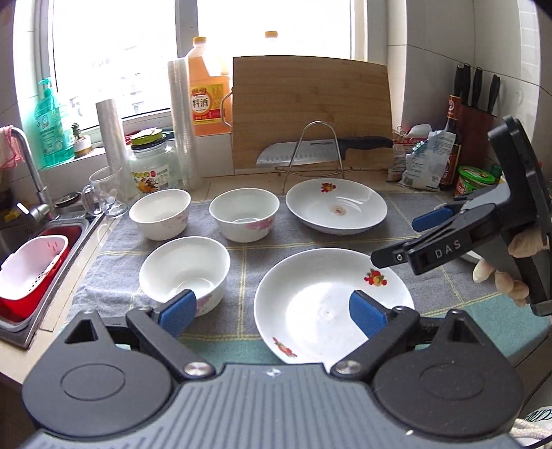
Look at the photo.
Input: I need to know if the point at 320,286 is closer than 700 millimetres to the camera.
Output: yes
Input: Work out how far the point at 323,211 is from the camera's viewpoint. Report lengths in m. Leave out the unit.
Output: 0.462
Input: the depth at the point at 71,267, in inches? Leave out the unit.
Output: 14.1
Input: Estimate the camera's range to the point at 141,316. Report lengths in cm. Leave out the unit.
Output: 8.5
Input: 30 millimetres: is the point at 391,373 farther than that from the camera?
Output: yes
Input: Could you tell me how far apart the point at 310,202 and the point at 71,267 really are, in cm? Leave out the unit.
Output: 46.8
